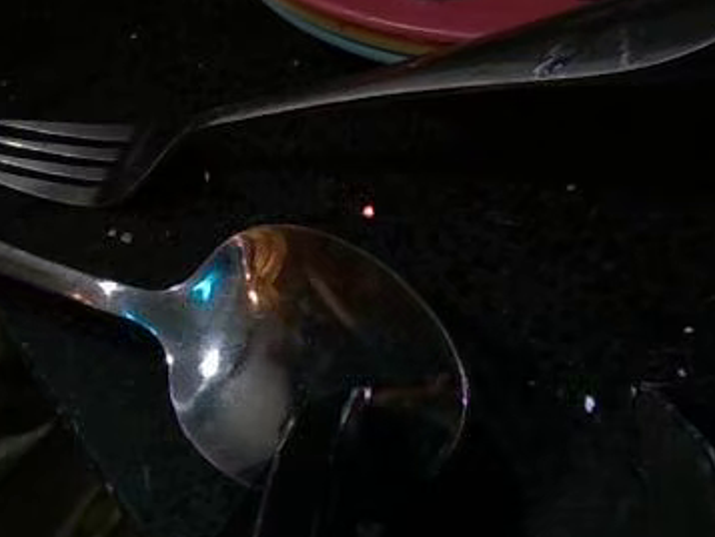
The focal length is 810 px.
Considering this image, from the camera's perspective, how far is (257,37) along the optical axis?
0.21 m

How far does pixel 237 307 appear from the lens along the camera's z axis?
13.3 cm

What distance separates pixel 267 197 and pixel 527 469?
0.269 ft

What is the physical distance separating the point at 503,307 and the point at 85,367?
0.261ft

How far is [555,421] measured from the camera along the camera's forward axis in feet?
0.40

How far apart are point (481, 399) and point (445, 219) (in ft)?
0.13

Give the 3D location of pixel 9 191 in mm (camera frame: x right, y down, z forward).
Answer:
(-82, -18, 202)

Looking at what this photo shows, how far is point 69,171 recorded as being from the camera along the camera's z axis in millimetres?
199

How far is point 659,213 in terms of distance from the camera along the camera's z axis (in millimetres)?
138

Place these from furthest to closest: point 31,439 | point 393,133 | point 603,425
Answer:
point 31,439
point 393,133
point 603,425

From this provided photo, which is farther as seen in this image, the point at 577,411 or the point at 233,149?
the point at 233,149

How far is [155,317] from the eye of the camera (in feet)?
0.47

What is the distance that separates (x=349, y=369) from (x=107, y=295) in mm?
60

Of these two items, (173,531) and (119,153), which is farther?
(119,153)

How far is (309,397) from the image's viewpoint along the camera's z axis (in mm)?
120

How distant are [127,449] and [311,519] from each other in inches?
3.11

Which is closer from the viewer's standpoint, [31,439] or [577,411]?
[577,411]

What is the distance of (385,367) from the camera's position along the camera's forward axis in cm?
11.8

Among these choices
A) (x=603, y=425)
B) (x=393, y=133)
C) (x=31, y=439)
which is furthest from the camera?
(x=31, y=439)

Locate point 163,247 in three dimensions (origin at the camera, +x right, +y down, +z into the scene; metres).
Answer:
(-0.039, -0.004, 0.171)

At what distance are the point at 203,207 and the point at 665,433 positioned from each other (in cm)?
11.2

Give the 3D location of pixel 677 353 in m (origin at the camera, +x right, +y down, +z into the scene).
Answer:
(0.051, 0.014, 0.125)

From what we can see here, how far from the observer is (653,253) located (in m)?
0.13
